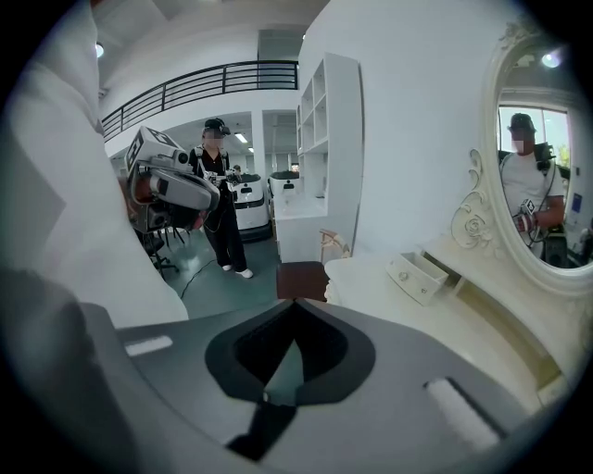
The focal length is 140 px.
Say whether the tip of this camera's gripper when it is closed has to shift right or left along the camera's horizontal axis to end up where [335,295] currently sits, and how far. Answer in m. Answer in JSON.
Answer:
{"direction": "right", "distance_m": 0.133}

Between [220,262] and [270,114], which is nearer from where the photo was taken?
[220,262]

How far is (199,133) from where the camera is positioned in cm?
277.6

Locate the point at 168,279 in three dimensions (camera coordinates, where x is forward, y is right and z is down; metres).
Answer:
(1.354, -1.607, 0.562)

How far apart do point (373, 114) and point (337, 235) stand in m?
0.80

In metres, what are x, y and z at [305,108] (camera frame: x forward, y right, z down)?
(1.152, 0.094, -1.293)

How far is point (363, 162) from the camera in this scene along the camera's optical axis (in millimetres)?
849

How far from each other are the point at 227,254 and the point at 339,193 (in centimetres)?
136.3

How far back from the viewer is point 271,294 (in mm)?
1264

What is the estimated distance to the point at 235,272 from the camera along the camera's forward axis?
1.55 meters

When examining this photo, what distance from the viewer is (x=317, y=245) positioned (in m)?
1.05

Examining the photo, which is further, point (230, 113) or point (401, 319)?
point (230, 113)

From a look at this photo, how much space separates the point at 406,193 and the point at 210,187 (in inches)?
30.72

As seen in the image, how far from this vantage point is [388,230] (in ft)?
2.37

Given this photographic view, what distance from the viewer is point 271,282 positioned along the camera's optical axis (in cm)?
141.0

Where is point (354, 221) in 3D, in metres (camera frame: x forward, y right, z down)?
(1.023, 0.445, -0.098)

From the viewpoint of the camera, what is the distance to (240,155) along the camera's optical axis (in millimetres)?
4844

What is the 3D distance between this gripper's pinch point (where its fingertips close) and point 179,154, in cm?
24.8

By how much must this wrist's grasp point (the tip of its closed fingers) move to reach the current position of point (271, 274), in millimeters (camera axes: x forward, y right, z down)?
(1419, -264, 396)

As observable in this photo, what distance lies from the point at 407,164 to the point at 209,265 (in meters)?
2.16

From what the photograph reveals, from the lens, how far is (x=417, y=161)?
46.7cm

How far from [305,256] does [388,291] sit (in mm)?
756

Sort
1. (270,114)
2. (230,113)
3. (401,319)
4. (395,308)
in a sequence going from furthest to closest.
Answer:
(270,114) > (230,113) > (395,308) > (401,319)

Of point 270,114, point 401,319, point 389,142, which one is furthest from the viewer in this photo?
point 270,114

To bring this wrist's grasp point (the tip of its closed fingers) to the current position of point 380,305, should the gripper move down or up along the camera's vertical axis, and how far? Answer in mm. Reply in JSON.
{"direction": "down", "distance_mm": 127}

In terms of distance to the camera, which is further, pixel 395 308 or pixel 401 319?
pixel 395 308

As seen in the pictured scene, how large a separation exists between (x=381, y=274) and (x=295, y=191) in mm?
1904
